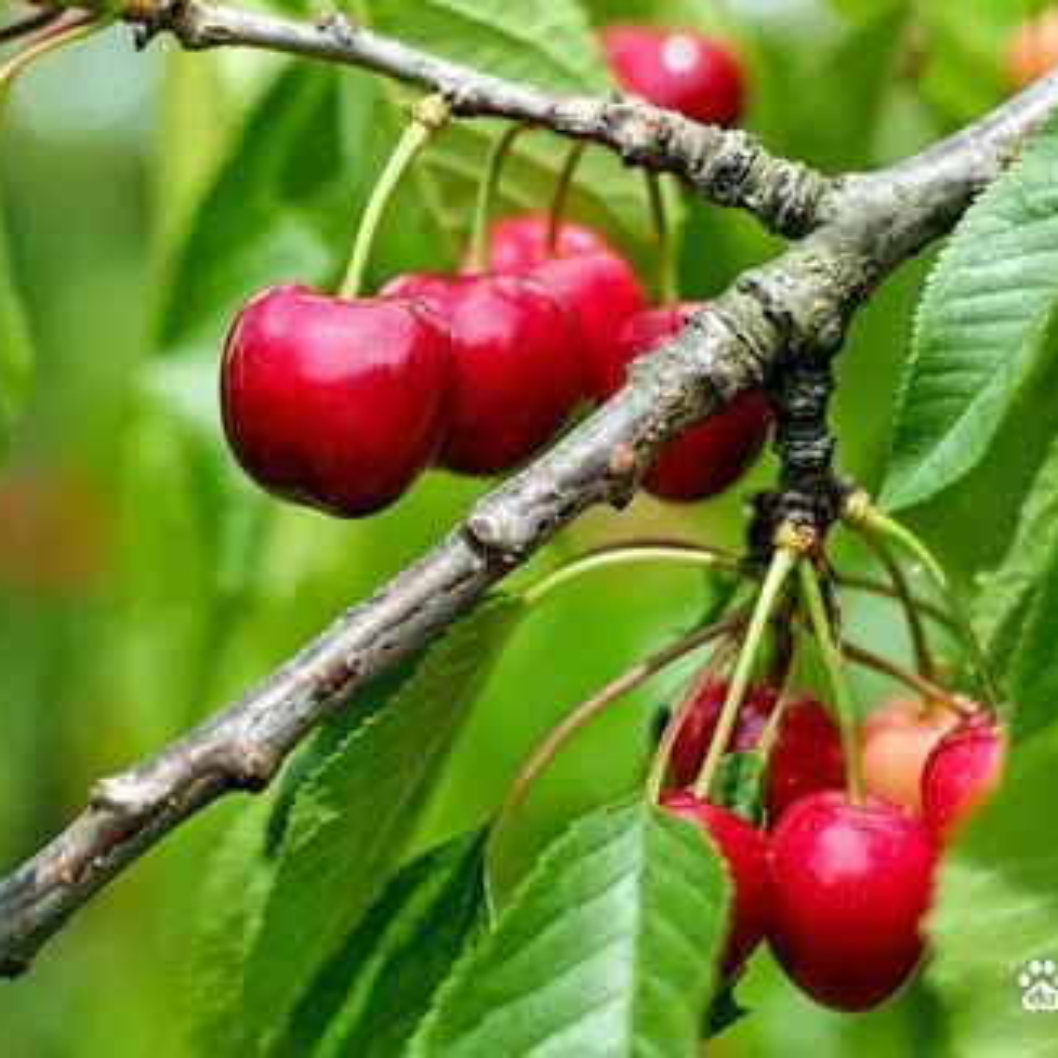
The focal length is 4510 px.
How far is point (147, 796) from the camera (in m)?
0.419
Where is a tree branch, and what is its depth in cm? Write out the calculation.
Location: (524, 105)
Edge pixels: (134, 8), (835, 196)
Size in pixels = √((835 - 134)² + (196 - 8)²) = 726 px
Real size ≈ 7.7 cm
Depth = focal length × real size / size in pixels = 4510 × 7.7 / 726 = 47.8 cm
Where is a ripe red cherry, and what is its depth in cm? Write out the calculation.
Location: (335, 397)
Edge pixels: (225, 355), (439, 436)
Size in pixels = √((439 - 225)² + (436 - 355)²) = 229 px
Real size ≈ 2.4 cm
Depth = focal length × real size / size in pixels = 4510 × 2.4 / 229 = 47.3 cm
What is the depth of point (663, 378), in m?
0.444
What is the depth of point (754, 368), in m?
0.448
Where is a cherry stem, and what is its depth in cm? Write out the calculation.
Location: (595, 709)
Edge pixels: (485, 835), (741, 615)
Size in pixels = √((741 - 485)² + (835 - 615)²) = 338 px
Real size ≈ 3.5 cm
Depth = focal length × real size / size in pixels = 4510 × 3.5 / 338 = 46.7 cm
